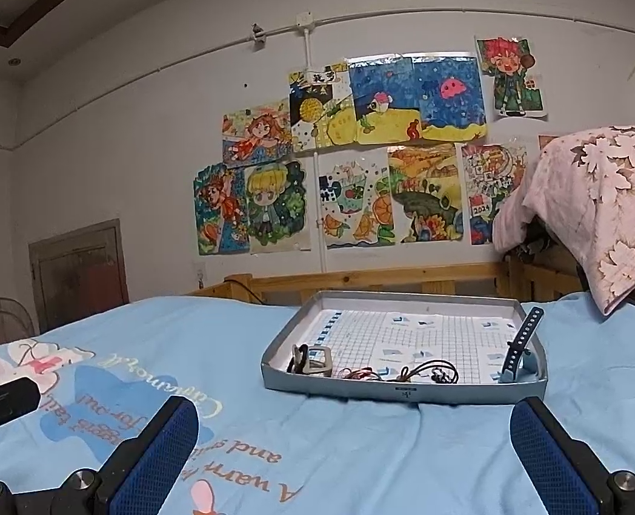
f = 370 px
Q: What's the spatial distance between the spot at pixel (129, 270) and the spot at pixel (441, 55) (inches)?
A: 66.4 inches
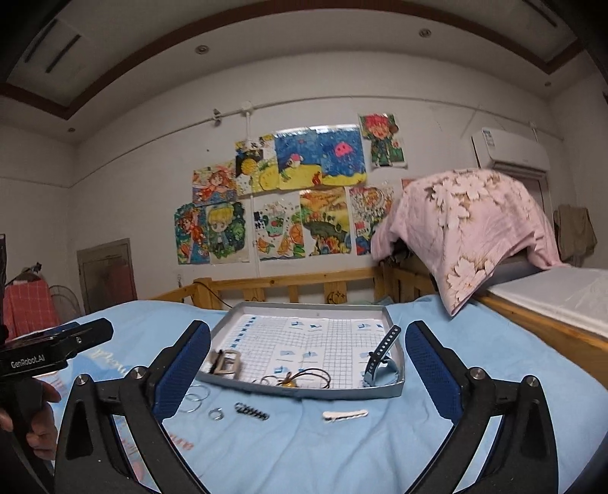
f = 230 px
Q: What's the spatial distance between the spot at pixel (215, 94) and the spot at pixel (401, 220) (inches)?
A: 59.2 inches
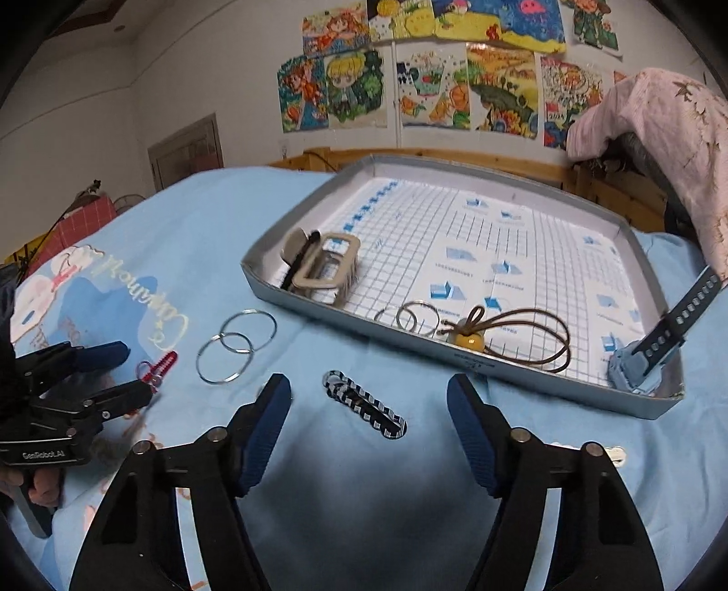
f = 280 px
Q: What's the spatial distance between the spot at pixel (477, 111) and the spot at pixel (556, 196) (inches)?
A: 30.8 inches
